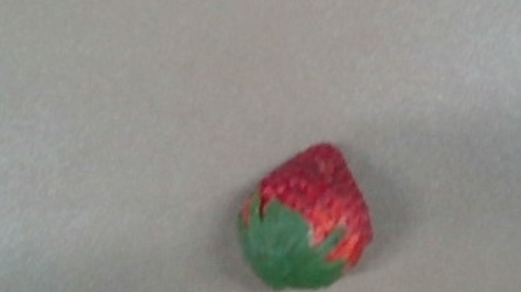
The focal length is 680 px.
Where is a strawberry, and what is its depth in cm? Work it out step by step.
Pixel: (305, 226)
Endpoints: (245, 252), (361, 195)
Span in pixels = sqrt((361 - 245)^2 + (252 - 195)^2) = 129 px
Real span ≈ 3.1 cm
Depth = focal length * real span / span in pixels = 680 * 3.1 / 129 = 16.3 cm
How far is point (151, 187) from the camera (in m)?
0.178
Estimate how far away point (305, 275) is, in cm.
16.1
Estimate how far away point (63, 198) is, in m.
0.176
